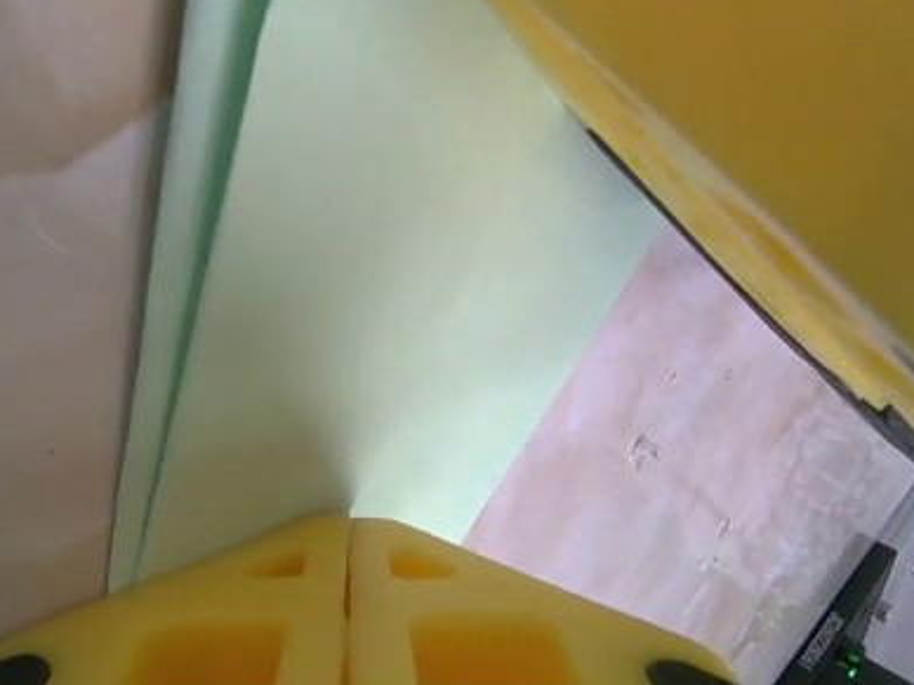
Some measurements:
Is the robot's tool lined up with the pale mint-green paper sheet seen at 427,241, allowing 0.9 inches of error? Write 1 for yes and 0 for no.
0
